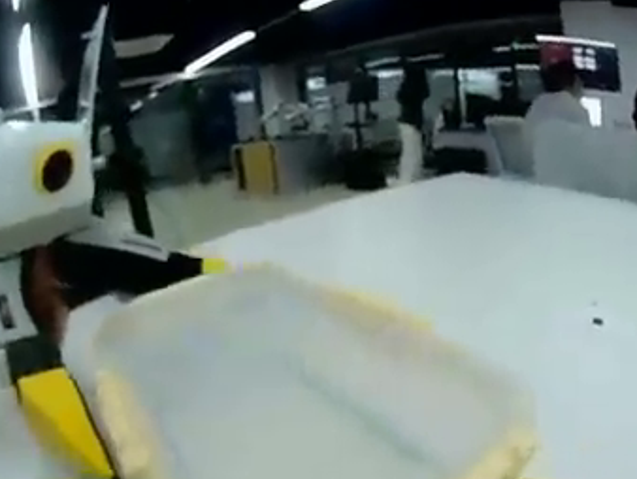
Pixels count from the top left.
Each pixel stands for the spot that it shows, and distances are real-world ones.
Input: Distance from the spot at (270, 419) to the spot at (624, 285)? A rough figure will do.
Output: 0.4 m.
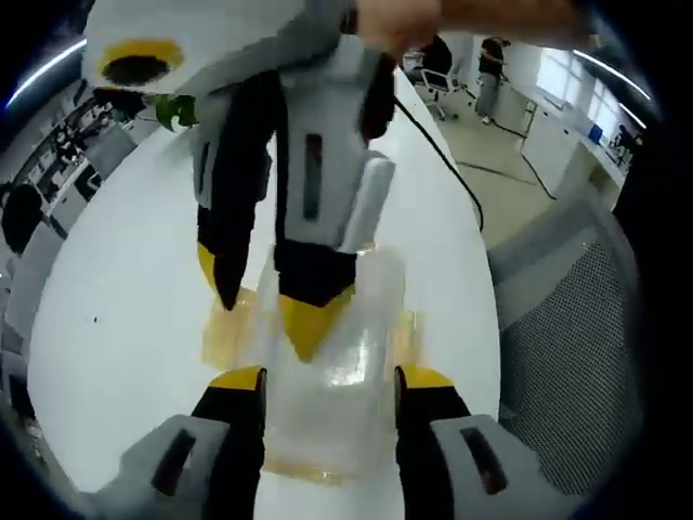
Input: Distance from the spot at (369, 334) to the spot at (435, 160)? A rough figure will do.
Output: 0.3 m.
